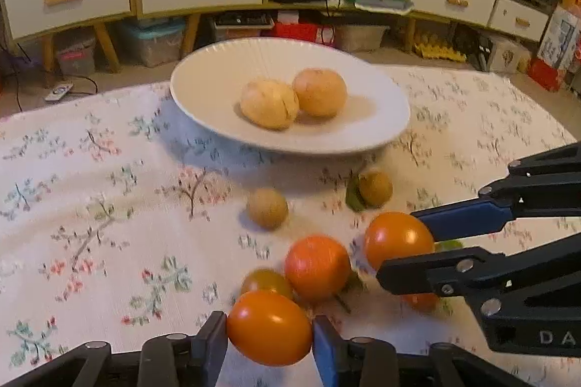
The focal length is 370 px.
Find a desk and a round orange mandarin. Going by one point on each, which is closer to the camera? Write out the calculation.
Desk: pixel (56, 204), depth ≈ 24.1 cm
Round orange mandarin: pixel (318, 268), depth ≈ 20.3 cm
Comparison: 20.3 < 24.1
Closer: round orange mandarin
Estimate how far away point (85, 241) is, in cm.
22.7
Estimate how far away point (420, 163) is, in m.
0.31
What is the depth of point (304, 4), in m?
1.00
